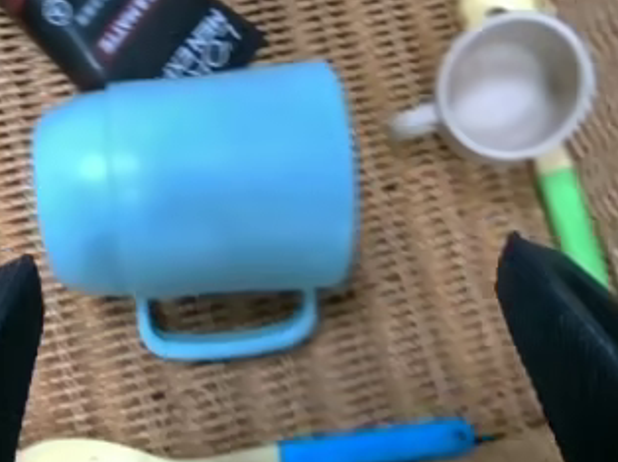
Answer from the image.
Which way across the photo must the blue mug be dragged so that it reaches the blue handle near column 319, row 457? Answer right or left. right
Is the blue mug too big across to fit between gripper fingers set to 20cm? no
